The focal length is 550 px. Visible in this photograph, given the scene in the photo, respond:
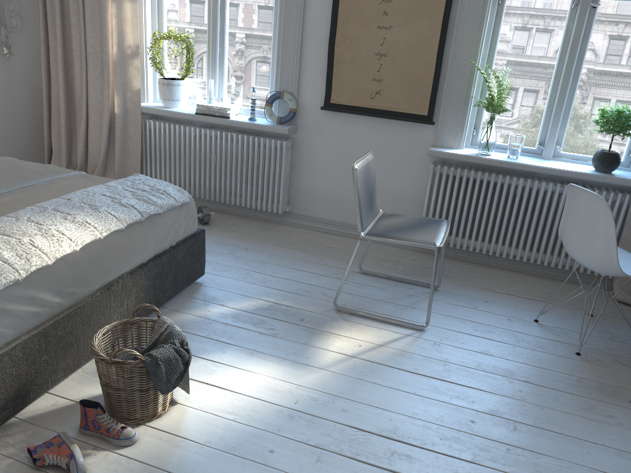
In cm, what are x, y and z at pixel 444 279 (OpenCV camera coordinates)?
(82, 21, 347)

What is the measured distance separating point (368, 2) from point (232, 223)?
5.87 ft

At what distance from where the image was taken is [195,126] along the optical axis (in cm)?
407

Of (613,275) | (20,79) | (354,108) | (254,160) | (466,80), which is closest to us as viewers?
(613,275)

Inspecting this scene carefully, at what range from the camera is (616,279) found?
338 centimetres

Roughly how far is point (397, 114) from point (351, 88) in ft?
1.19

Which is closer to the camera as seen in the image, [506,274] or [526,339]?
[526,339]

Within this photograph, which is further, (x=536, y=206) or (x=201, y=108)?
(x=201, y=108)

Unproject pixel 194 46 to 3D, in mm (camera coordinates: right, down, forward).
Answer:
(-914, -1510, 4122)

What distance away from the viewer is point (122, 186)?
8.90 feet

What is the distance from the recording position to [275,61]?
151 inches

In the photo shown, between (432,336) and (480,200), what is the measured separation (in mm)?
1168

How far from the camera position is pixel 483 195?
353cm

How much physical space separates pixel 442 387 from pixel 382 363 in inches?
11.4

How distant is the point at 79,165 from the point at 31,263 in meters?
2.60

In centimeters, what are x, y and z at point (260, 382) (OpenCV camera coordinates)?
(-23, 57, 231)

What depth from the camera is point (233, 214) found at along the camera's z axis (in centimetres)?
428

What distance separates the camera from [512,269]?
3.72m

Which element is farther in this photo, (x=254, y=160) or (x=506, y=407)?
(x=254, y=160)

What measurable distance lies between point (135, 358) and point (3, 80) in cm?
317

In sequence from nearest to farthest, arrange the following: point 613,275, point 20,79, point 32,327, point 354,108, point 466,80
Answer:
1. point 32,327
2. point 613,275
3. point 466,80
4. point 354,108
5. point 20,79

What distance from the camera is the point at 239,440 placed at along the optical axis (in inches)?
78.2

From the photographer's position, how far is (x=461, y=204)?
3600mm
